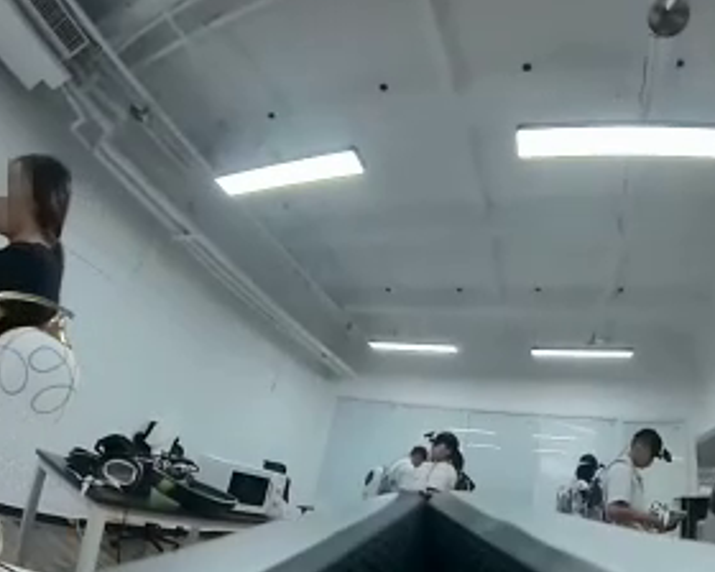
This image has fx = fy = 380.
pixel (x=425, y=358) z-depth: 5851mm.
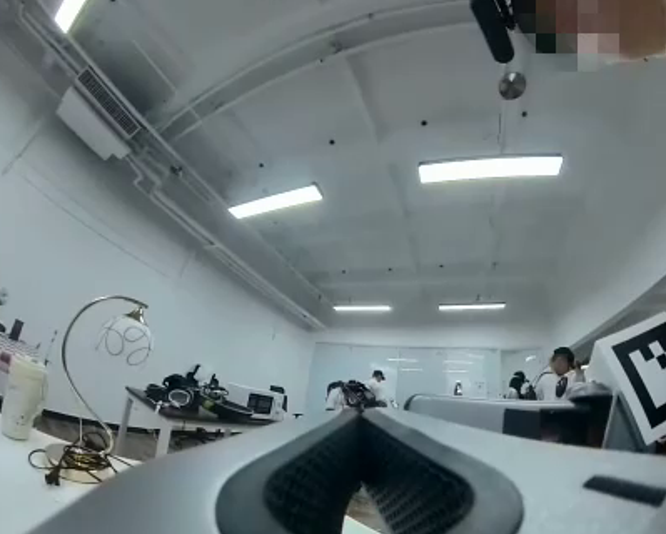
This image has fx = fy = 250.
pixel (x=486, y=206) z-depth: 3078mm.
